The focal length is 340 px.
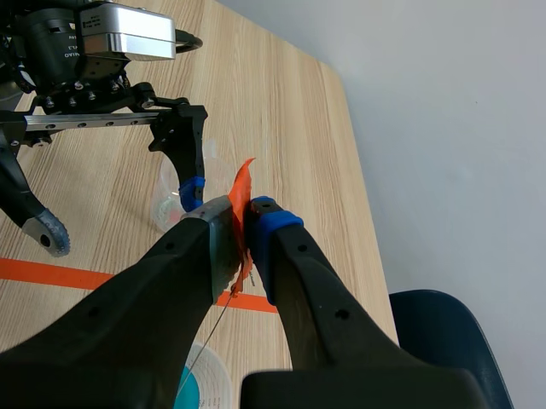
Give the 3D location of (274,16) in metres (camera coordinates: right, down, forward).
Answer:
(-0.010, -0.481, 0.856)

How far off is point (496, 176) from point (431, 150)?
0.169 metres

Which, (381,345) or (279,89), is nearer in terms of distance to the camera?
(381,345)

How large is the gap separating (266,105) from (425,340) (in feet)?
1.704

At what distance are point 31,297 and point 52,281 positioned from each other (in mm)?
22

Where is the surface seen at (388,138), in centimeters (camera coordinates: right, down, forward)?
(30.3, -17.6, 91.4)

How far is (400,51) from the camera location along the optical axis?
0.783 m

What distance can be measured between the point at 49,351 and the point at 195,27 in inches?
28.27

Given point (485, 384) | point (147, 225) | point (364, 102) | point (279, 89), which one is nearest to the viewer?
point (147, 225)

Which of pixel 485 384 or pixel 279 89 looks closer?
pixel 485 384

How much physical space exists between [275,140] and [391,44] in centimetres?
41.0

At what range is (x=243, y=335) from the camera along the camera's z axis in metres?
0.411

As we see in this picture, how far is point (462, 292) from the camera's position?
41.76 inches

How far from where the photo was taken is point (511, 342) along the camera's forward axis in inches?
41.67

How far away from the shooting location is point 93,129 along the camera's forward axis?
436 millimetres

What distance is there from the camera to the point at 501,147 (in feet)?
2.591

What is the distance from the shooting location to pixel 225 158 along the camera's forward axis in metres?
0.535

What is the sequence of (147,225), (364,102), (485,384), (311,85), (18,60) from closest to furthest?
(18,60) → (147,225) → (485,384) → (311,85) → (364,102)

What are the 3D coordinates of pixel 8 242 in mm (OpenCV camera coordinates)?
(-270, 40, 329)

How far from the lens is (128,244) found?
0.391m

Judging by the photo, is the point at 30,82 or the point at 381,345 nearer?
the point at 381,345

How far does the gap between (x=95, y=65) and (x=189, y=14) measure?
0.540 meters

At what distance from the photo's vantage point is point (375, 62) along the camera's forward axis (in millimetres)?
824
